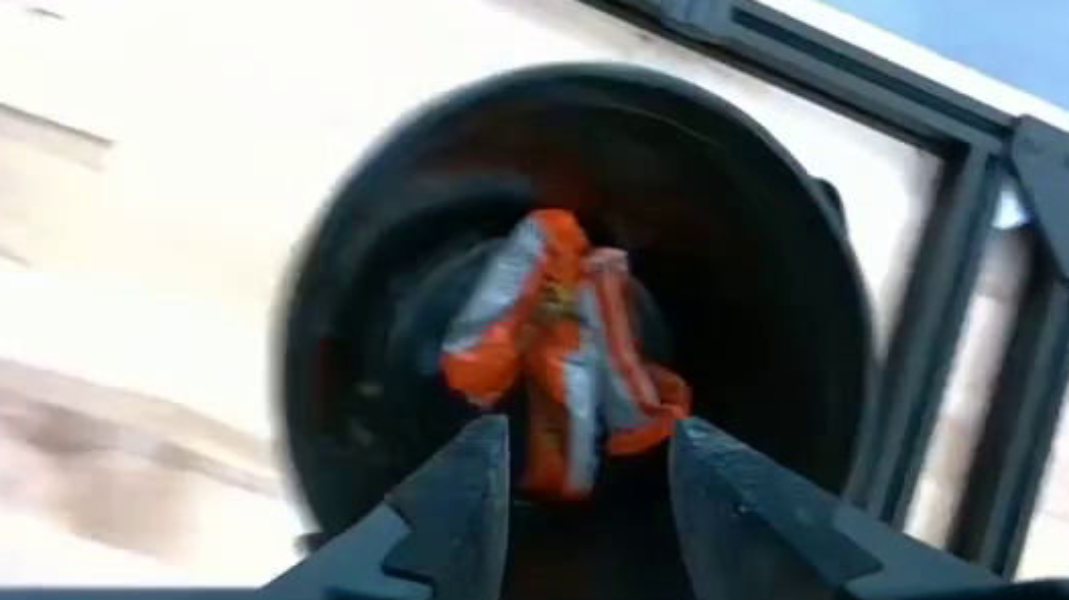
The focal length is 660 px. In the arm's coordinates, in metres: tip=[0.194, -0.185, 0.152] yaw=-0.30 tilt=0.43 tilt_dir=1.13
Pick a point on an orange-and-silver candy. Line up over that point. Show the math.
Orange-and-silver candy: pixel (557, 373)
Where the gripper would land: (546, 417)
Offset right in the image ≈ 0.004 m
Offset up in the image ≈ 0.016 m
Image right, in the arm's axes = (cos(yaw), sin(yaw)) = (cos(-0.30), sin(-0.30)) = (0.955, -0.296)
Image up, in the arm's axes = (-sin(yaw), cos(yaw)) = (0.296, 0.955)
Move = offset right × image right + offset up × image up = 0.004 × (0.955, -0.296) + 0.016 × (0.296, 0.955) = (0.009, 0.014) m
Target = tip + move = (0.194, -0.185) + (0.009, 0.014) = (0.203, -0.171) m
Length of the move = √(0.009² + 0.014²) = 0.017 m
Lined up to begin with (within 0.02 m)? 0.017 < 0.02, so yes
